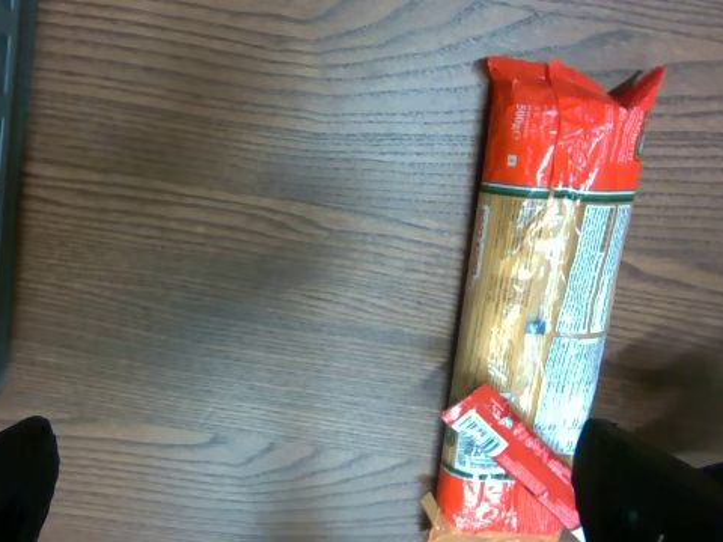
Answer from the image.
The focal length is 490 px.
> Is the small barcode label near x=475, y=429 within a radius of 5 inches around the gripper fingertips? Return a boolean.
False
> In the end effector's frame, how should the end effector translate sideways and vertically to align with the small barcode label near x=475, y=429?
Right: 4.0 inches, down: 5.7 inches
